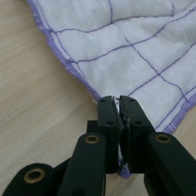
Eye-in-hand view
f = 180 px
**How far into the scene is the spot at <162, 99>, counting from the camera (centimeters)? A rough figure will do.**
The spot at <162, 99> appears at a camera distance of 15 cm.

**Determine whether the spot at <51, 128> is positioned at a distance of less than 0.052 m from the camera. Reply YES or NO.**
NO

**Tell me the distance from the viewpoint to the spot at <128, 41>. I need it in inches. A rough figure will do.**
The distance from the camera to the spot at <128, 41> is 7 in.

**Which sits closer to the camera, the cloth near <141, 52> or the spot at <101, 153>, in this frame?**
In this photo, of the cloth near <141, 52> and the spot at <101, 153>, the one closer to the camera is the spot at <101, 153>.

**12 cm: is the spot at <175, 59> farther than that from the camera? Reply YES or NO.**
YES

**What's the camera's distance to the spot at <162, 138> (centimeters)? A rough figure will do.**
Relative to the camera, the spot at <162, 138> sits at a depth of 7 cm.

